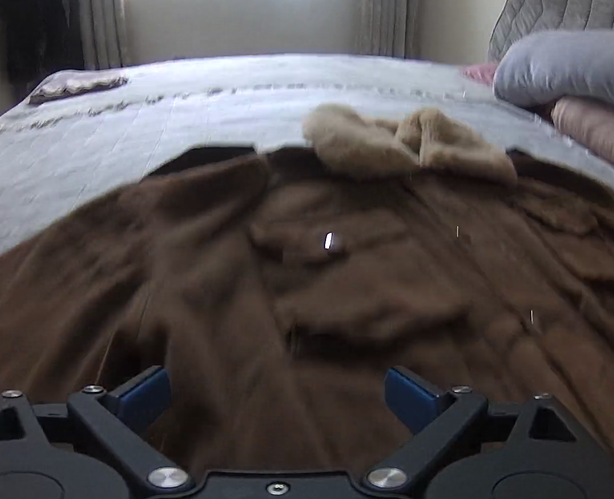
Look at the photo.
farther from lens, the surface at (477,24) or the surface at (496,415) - the surface at (477,24)
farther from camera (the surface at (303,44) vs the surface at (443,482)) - the surface at (303,44)
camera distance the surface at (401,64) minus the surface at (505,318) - 1113mm
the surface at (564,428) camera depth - 72mm
